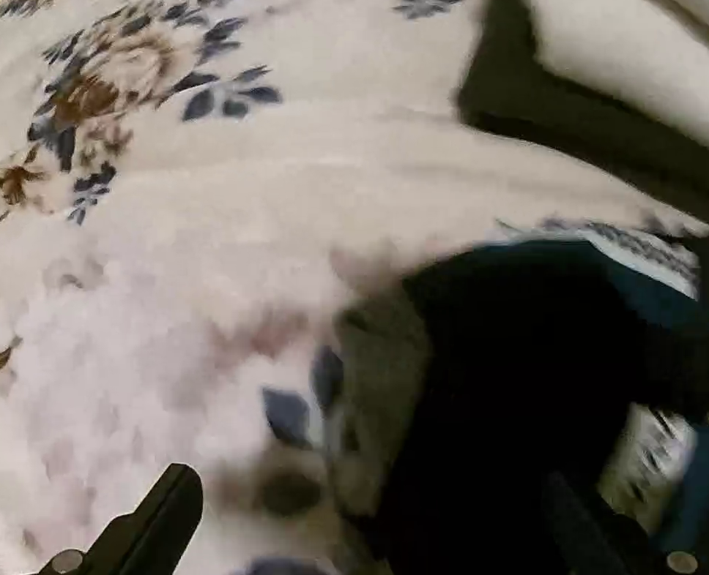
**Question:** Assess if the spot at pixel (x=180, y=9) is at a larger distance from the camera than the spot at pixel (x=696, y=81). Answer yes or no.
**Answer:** yes

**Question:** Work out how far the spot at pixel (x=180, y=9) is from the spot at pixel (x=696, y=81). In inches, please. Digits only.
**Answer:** 16.2

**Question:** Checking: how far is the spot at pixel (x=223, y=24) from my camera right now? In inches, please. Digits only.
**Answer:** 12.9

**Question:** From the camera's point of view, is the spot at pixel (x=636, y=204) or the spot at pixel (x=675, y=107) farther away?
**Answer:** spot at pixel (x=636, y=204)

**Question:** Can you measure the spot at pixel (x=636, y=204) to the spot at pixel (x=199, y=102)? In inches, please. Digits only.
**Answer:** 11.5

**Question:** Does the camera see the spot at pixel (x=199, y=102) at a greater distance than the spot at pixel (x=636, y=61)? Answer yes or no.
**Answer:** yes

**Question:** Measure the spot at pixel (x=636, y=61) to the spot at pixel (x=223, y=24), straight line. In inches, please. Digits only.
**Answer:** 12.5

